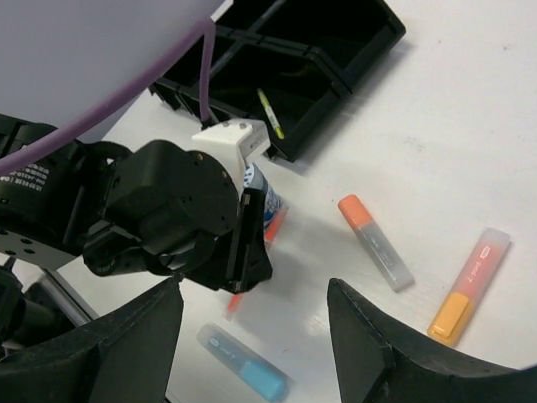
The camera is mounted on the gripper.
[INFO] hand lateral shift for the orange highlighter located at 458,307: right by 17 cm
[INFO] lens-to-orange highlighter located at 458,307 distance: 34 cm
